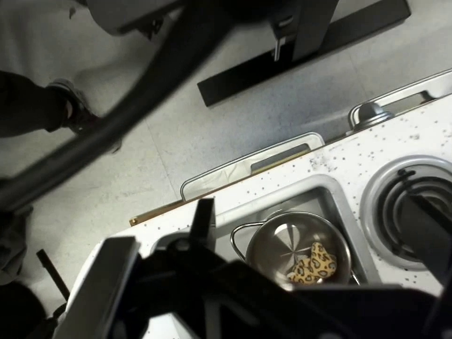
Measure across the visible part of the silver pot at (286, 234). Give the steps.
True span ≈ 14.1 cm
Opposite edges: (233, 247), (348, 247)
Span in pixels = 348 - 233 = 115 px
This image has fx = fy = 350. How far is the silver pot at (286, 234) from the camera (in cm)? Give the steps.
Distance = focal length · true span / span in pixels = 350 · 14.1 / 115 = 42.9 cm
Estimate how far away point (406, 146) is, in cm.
39.5
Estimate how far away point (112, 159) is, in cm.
98.9
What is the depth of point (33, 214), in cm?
100.9
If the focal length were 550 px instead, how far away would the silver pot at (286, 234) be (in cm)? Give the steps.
Distance = focal length · true span / span in pixels = 550 · 14.1 / 115 = 67.4 cm
